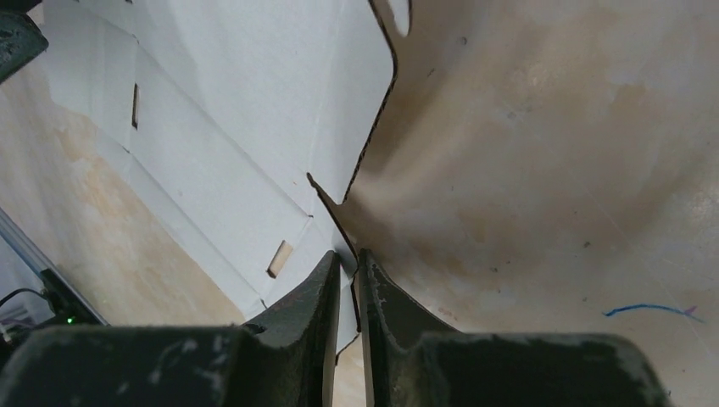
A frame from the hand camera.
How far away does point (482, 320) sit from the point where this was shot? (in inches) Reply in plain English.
Close to 5.1 inches.

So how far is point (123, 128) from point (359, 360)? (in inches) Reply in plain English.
7.9 inches or so.

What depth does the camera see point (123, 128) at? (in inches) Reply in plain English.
It's roughly 9.0 inches from the lens.

